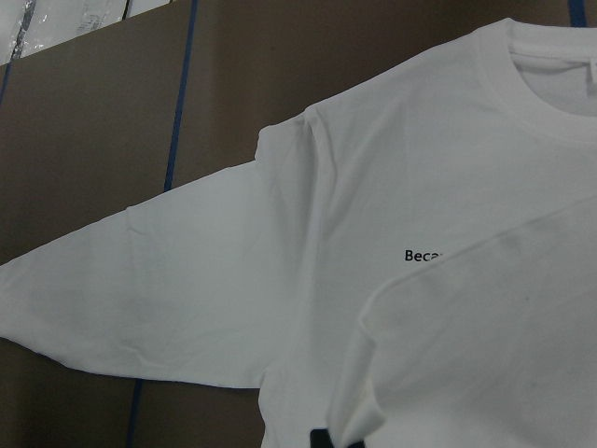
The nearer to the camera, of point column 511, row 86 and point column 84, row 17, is point column 511, row 86.
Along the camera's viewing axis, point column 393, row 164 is 364 mm out.
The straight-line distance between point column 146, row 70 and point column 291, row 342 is 392 mm.
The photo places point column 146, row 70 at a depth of 546 mm.
